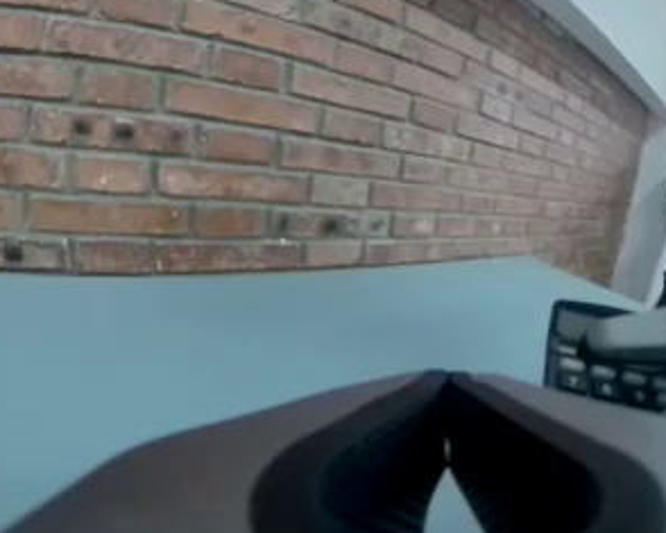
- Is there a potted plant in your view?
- No, I don't see a potted plant.
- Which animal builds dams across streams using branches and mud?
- The beaver.
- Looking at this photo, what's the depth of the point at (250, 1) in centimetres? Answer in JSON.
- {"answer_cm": 43.0}
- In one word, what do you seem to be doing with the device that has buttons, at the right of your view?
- Unclear.
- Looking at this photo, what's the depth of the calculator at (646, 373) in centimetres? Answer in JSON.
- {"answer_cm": 16.9}
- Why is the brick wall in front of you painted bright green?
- The brick wall isn't bright green; its bricks are reddish-brown.
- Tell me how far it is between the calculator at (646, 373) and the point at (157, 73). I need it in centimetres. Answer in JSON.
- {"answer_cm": 62.5}
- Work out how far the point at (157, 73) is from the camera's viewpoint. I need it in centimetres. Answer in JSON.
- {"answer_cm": 43.2}
